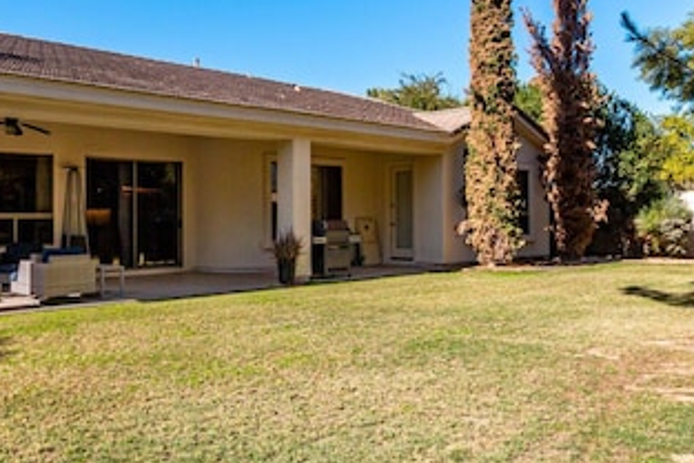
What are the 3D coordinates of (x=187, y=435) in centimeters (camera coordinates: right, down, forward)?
(-103, 129, 431)

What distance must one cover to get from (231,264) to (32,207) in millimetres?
4695

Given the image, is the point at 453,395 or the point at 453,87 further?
the point at 453,87

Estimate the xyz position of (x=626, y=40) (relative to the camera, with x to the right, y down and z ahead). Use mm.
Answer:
(3334, -2335, 8778)

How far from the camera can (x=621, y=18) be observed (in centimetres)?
860

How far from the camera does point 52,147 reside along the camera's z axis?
12661 millimetres

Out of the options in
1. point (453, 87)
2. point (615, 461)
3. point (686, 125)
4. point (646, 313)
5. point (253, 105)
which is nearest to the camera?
point (615, 461)

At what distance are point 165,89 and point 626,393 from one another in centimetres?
857

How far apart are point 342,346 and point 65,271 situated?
5.19 m

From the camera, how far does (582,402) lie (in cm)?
544

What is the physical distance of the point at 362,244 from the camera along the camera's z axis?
17.9 meters

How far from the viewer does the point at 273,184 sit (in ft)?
50.5

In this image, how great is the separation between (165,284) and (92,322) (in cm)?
447

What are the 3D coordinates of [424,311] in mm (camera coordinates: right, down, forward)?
(1026, 1100, 9849)

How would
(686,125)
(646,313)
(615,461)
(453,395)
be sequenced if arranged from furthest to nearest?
(686,125) > (646,313) > (453,395) > (615,461)

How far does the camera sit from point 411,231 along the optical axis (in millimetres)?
18282

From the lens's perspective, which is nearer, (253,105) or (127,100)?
(127,100)

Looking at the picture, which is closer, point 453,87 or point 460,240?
point 460,240

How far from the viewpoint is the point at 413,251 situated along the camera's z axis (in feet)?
59.5

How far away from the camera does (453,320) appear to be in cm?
910

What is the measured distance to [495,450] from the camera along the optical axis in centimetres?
427

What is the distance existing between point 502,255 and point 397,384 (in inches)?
447

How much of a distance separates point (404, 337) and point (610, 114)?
598 inches
